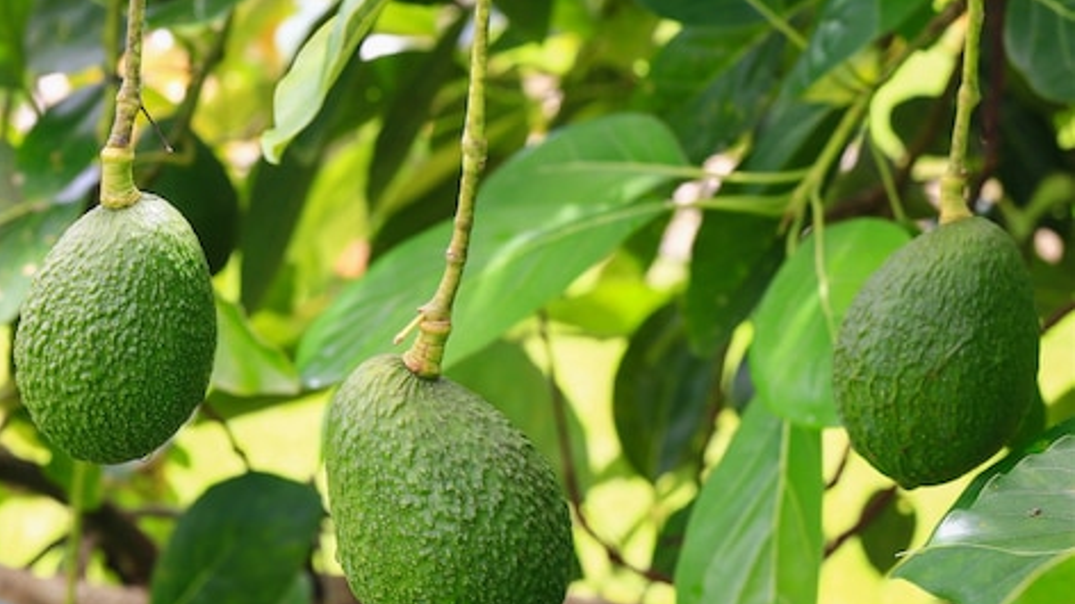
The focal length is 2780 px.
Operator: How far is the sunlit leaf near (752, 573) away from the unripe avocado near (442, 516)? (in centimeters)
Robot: 23.1
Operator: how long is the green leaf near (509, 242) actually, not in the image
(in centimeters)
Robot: 15.6
